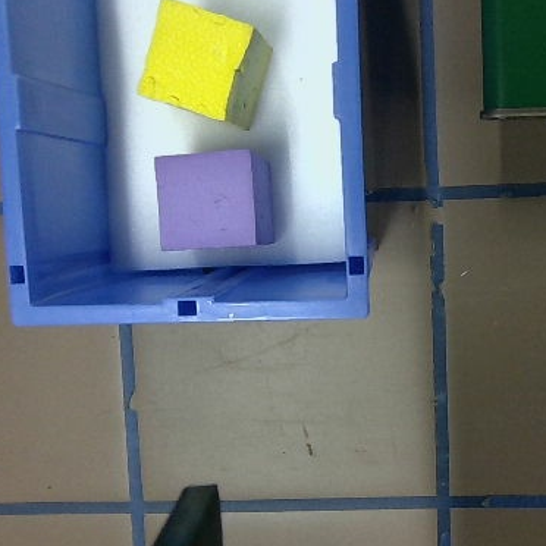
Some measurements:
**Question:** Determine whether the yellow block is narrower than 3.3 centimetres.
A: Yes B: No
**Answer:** B

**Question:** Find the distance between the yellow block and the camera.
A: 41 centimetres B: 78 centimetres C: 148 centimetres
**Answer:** A

